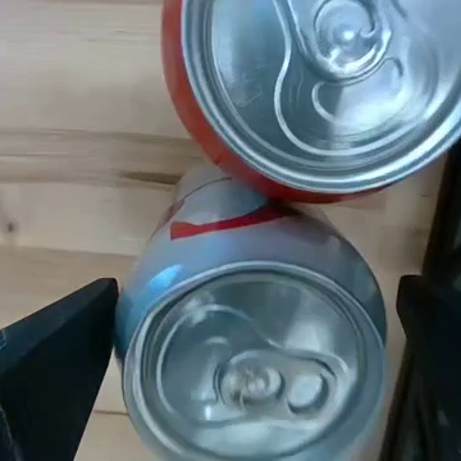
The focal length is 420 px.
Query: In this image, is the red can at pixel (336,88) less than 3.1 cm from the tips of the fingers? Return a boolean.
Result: false
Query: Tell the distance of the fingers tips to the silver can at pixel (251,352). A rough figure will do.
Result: about 3 cm
